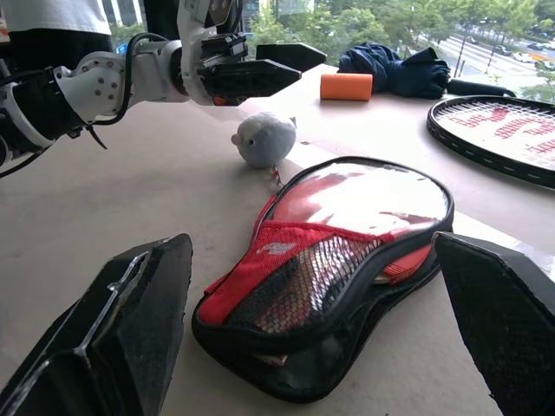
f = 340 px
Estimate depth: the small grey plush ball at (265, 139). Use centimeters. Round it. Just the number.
38
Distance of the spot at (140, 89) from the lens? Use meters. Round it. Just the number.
0.37
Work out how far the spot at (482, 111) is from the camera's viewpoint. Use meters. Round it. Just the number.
0.52
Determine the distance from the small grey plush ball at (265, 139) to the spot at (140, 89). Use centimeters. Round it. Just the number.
15
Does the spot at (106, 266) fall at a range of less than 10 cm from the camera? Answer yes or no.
Yes
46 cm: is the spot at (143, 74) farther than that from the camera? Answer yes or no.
No
